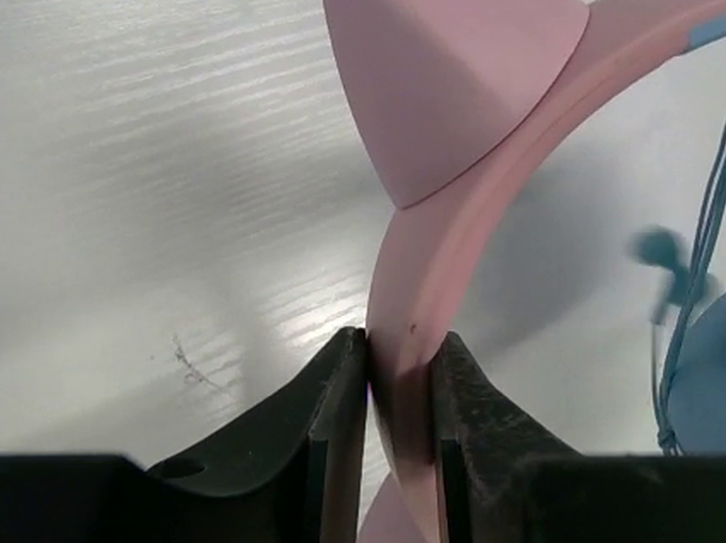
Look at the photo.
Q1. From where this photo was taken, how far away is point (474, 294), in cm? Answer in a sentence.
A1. The z-distance from the camera to point (474, 294) is 25 cm.

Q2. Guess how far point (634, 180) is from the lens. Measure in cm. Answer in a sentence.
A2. The distance from the camera to point (634, 180) comes out to 27 cm.

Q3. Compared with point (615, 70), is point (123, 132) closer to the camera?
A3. no

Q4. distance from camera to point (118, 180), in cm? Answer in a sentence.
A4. The range from the camera to point (118, 180) is 19 cm.

